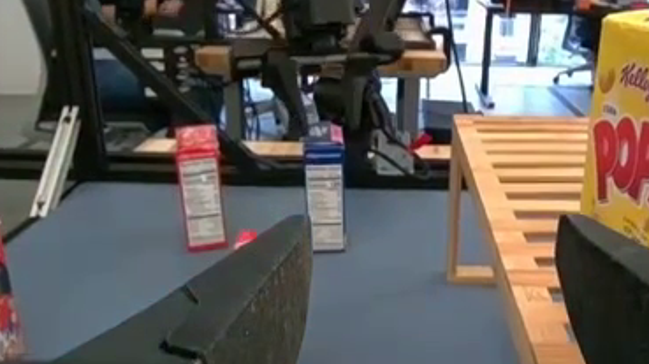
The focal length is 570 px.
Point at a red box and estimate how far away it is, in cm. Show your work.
Position in the image: (196, 139)
Endpoints: (194, 125), (206, 248)
Span in pixels = sqrt((206 - 194)^2 + (248 - 125)^2) = 124 px
True span: about 13.1 cm
Depth = focal length * true span / span in pixels = 570 * 13.1 / 124 = 60.2 cm
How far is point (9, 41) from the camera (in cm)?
366.9
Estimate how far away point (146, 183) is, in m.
0.782
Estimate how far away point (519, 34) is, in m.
4.464
